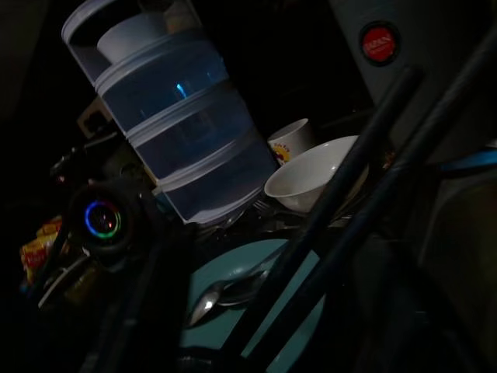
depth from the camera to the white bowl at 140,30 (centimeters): 50
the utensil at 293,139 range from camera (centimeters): 54
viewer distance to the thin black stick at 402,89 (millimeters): 90
